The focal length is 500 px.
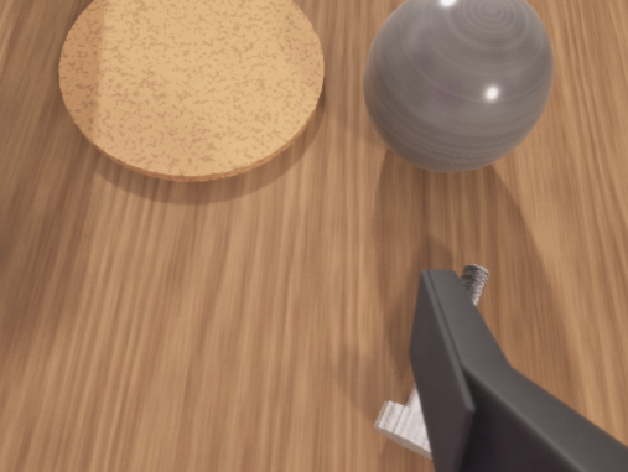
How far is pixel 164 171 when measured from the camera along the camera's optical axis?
16.7 cm

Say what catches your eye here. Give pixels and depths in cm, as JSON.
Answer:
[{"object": "ball", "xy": [458, 76], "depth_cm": 13.3}, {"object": "coaster", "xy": [192, 73], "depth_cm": 18.3}]

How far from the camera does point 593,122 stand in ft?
0.637

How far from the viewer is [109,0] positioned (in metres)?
0.192

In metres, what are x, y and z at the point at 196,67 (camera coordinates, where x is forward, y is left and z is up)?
(0.184, 0.043, 0.061)

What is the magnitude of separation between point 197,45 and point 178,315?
0.101 meters

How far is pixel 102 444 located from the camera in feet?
0.453

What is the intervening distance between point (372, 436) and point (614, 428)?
74 mm

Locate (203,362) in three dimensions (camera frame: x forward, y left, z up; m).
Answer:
(0.149, 0.033, -0.038)

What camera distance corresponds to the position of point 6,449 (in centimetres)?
13.5

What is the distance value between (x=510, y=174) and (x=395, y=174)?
0.042 meters

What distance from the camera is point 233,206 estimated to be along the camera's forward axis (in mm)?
169

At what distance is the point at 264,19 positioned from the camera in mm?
195

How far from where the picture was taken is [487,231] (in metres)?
0.173
